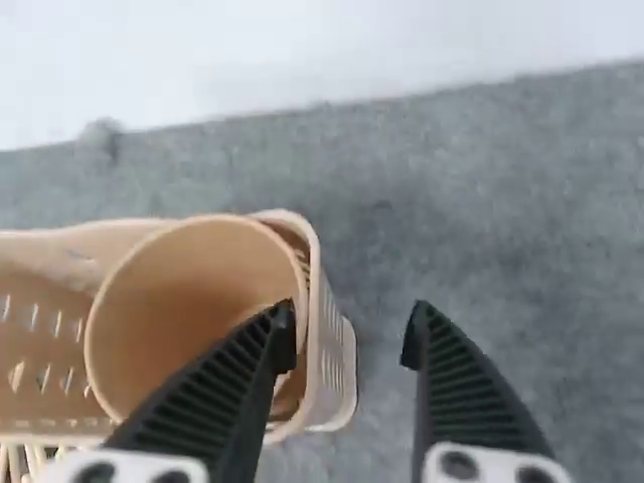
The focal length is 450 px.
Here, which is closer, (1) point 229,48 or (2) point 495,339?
(2) point 495,339

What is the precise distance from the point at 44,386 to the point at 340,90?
27.6 centimetres

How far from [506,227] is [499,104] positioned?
104mm

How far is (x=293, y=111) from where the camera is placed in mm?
375

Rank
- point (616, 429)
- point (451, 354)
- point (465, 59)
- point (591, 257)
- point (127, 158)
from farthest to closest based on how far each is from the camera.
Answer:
point (127, 158) → point (465, 59) → point (591, 257) → point (616, 429) → point (451, 354)

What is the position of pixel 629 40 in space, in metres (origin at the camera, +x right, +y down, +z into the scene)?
(0.213, -0.144, 0.323)

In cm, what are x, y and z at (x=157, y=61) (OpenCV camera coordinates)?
(-12.6, -13.1, 33.0)

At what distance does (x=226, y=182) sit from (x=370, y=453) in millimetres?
219

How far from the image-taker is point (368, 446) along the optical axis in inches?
10.68

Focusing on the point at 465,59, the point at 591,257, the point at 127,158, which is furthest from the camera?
the point at 127,158

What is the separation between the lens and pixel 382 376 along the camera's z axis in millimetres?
285

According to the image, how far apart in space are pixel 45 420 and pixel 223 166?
215 mm

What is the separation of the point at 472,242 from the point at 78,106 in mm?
323

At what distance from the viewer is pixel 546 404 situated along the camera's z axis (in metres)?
0.267

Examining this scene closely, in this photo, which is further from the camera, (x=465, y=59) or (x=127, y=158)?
(x=127, y=158)

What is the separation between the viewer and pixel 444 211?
1.054 feet

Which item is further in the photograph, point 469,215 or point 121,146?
point 121,146

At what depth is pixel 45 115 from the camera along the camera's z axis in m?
0.372

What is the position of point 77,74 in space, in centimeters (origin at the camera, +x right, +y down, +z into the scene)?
(-18.9, -12.4, 33.8)

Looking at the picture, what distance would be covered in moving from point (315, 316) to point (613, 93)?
314 millimetres

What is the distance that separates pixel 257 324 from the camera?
0.119m

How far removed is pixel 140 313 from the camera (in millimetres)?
195

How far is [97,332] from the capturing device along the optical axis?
0.588ft
